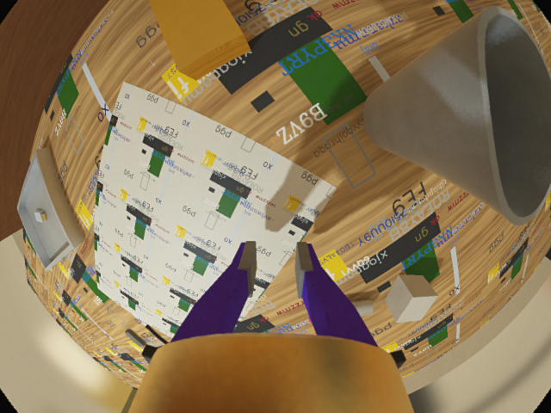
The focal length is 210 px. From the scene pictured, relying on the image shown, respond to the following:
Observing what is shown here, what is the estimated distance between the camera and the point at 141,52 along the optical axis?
11.6cm

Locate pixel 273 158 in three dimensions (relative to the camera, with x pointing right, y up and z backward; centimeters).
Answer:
(-0.2, 3.4, -14.5)

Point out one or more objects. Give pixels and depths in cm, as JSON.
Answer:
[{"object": "tray", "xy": [51, 223], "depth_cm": 18.5}, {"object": "cup", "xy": [459, 119], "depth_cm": 3.5}, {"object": "plug", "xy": [135, 338], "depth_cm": 24.4}, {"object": "block", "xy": [410, 298], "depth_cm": 14.4}]

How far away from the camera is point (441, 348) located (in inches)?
9.27

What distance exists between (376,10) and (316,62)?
0.08m

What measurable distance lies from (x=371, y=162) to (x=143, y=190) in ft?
0.64

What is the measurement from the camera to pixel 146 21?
104 mm

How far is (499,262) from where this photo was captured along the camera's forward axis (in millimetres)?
167

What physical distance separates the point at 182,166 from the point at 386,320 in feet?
0.90

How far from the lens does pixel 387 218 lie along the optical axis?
155 millimetres

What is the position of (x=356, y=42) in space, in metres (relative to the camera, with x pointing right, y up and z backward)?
(0.061, 0.122, -0.110)

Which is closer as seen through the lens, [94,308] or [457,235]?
[457,235]

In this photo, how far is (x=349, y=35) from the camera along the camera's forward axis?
109 millimetres

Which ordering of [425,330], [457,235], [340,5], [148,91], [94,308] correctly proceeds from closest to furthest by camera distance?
[340,5] → [148,91] → [457,235] → [425,330] → [94,308]

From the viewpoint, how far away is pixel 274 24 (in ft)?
0.36

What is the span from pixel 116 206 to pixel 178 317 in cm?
15.3

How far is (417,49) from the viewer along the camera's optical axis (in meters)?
0.10

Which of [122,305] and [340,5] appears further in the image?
[122,305]
